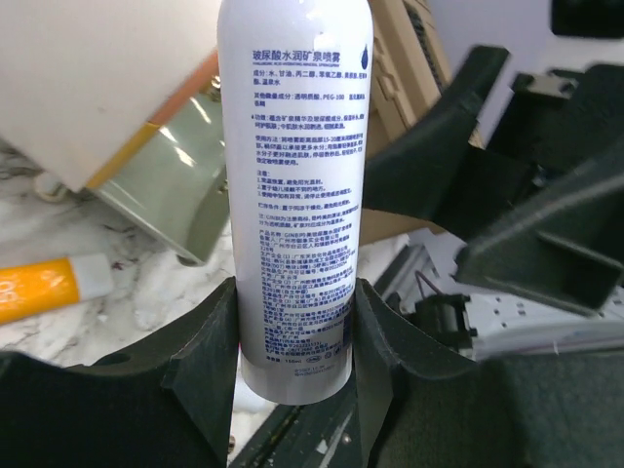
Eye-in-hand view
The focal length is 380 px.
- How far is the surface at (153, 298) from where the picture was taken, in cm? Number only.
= 34.5
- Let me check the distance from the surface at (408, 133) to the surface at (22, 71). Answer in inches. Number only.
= 7.3
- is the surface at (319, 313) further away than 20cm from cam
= no
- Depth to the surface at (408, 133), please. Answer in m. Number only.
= 0.195
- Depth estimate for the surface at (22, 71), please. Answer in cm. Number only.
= 17.7
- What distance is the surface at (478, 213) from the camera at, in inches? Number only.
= 8.1
